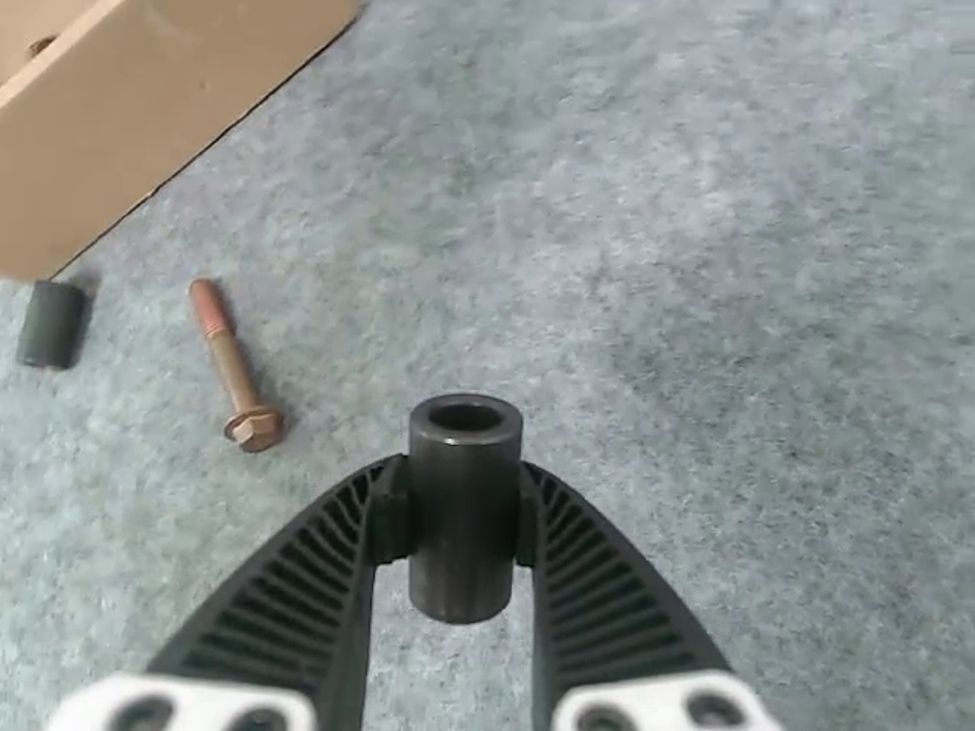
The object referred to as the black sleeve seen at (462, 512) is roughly 3.9 centimetres long.
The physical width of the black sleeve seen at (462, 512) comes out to 1.7 centimetres.
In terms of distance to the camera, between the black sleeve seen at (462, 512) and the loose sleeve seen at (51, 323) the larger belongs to the loose sleeve.
